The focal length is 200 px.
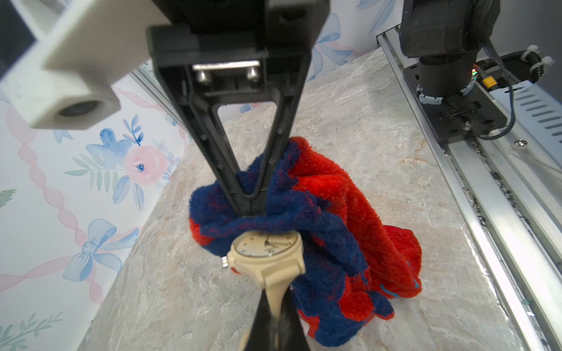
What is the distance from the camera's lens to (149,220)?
0.571 meters

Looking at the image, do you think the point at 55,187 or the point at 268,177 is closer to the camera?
the point at 268,177

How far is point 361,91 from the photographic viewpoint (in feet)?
1.379

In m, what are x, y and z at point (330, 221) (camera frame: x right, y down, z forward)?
(0.025, 0.019, 0.094)

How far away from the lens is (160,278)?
0.403 m

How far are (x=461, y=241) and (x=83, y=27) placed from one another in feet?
1.037

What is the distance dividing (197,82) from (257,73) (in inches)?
0.99

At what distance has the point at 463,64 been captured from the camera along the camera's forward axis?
0.253 meters

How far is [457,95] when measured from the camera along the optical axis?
0.924ft

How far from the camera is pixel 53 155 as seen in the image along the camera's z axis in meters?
0.468

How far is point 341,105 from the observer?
429 mm

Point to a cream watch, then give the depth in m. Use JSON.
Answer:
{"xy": [267, 258], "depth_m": 0.076}

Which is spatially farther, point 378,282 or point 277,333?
point 378,282

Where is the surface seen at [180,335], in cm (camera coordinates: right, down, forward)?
(-15.0, 22.8, 30.5)

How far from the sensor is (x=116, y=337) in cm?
37.3

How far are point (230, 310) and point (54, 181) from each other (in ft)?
1.710

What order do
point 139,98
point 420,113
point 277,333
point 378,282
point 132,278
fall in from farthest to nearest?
point 139,98
point 132,278
point 420,113
point 378,282
point 277,333

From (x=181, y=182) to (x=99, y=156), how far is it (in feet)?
0.716
